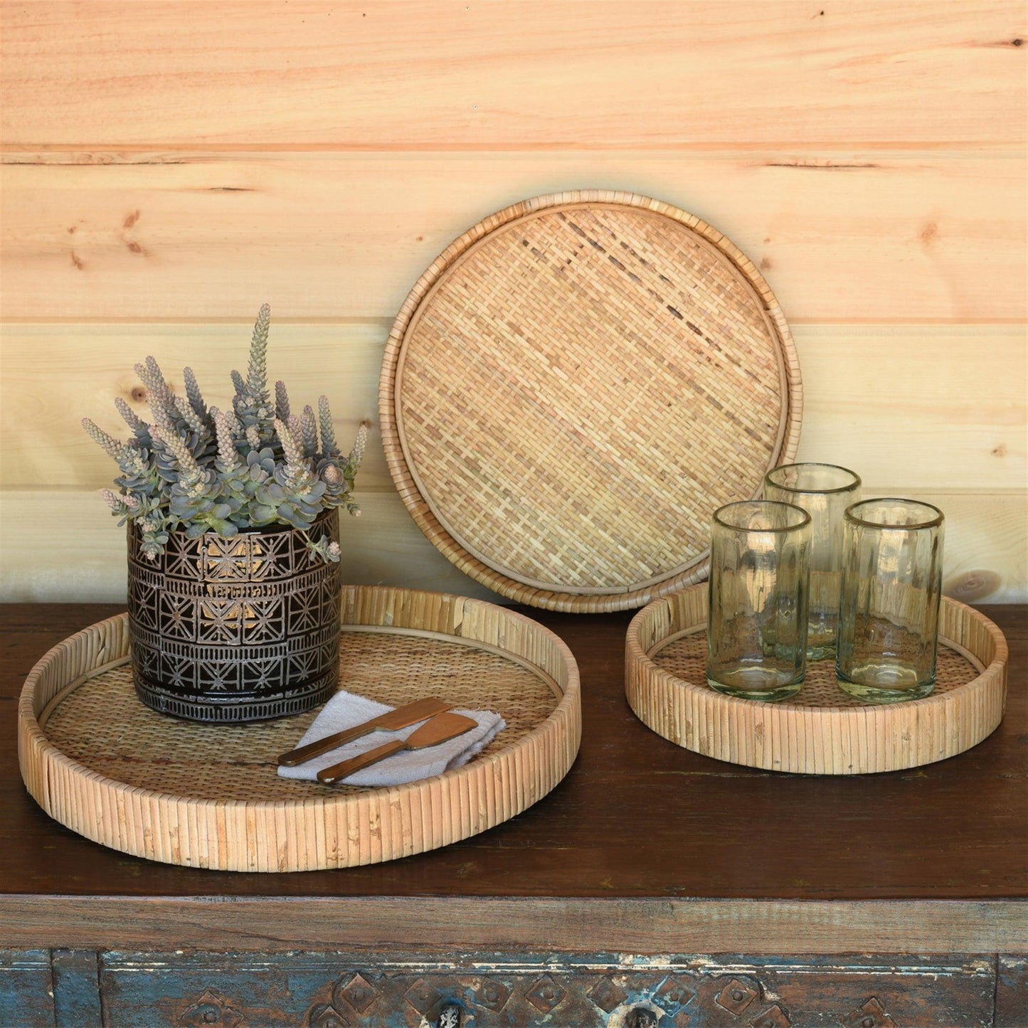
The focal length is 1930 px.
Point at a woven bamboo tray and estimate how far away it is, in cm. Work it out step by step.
Position in the image: (237, 765)
Edges: (23, 777), (578, 707)
Apparent span = √((578 − 23)² + (777 − 707)²) = 559 px
Real span ≈ 47.0 cm
Depth = focal length × real span ÷ apparent span = 1930 × 47.0 ÷ 559 = 162.3 cm
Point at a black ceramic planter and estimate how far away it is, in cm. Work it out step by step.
Position in the image: (235, 624)
Edges: (133, 642), (338, 605)
Apparent span = √((338 − 133)² + (642 − 605)²) = 208 px
Real span ≈ 18.1 cm
Depth = focal length × real span ÷ apparent span = 1930 × 18.1 ÷ 208 = 167.9 cm
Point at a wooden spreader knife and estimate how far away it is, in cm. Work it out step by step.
Position in the image: (367, 727)
Edges: (279, 762), (452, 704)
Apparent span = √((452 − 279)² + (762 − 704)²) = 182 px
Real span ≈ 15.8 cm
Depth = focal length × real span ÷ apparent span = 1930 × 15.8 ÷ 182 = 167.5 cm
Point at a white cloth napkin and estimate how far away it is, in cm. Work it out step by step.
Position in the image: (394, 764)
Edges: (295, 748), (505, 727)
Apparent span = √((505 − 295)² + (748 − 727)²) = 211 px
Real span ≈ 17.9 cm
Depth = focal length × real span ÷ apparent span = 1930 × 17.9 ÷ 211 = 163.7 cm
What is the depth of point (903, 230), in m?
1.946
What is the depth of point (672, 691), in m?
1.672
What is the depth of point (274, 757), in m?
1.654
